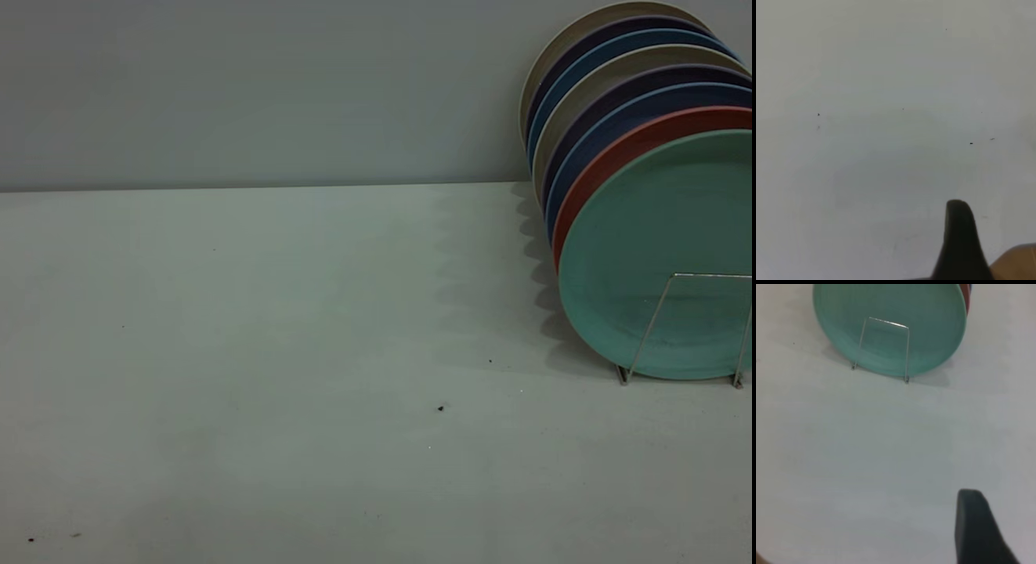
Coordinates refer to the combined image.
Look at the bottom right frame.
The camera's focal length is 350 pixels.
closer: the spot at (875, 439) or the spot at (785, 545): The spot at (785, 545).
the spot at (1020, 321) / the spot at (875, 439) distance: 35.9 centimetres.
estimated depth of the green plate at pixel (892, 307): 50.7 centimetres.
depth of the spot at (1020, 321): 64.3 centimetres.
depth to the spot at (1030, 542): 43.6 centimetres.
sensor-to-spot at (804, 430) distance: 47.5 centimetres.
the spot at (863, 489) depth value: 44.2 centimetres.
distance camera to the spot at (907, 510): 43.6 centimetres.
